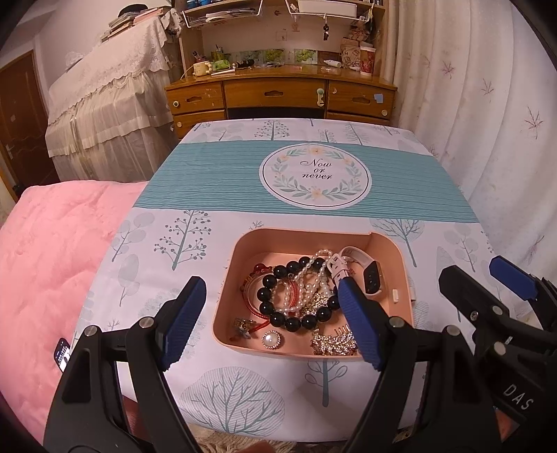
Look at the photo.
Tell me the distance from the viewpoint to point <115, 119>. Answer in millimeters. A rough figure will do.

Looks like 929mm.

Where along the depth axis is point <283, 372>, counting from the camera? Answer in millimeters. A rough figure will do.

Its depth is about 169mm.

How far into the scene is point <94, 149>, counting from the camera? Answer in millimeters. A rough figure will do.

The depth is 1062mm.

